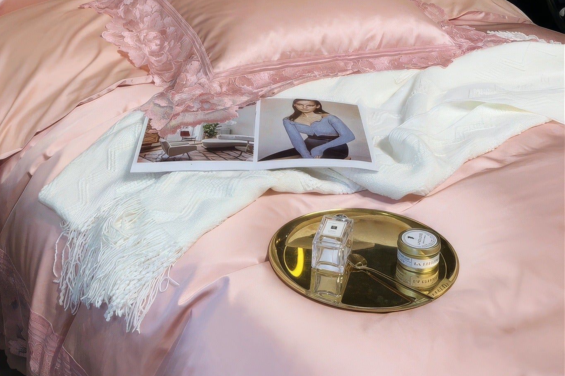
Tell me how far it is between the lace trimmed pillow at pixel 269,33 and the gold tray at pixel 365,250. Round it.
Answer: 0.6 meters.
Judging by depth only, is the gold tray at pixel 365,250 nearer to the viewer than the lace trimmed pillow at pixel 269,33? (yes/no)
Answer: Yes.
Which is nearer in depth, point 146,54 or point 495,212?
Answer: Point 495,212.
Along the viewing direction, how far away is point 173,332? Round it.
Answer: 1.5 meters.
From the camera, how far is point 387,236? Round it.
Answer: 1.5 meters.
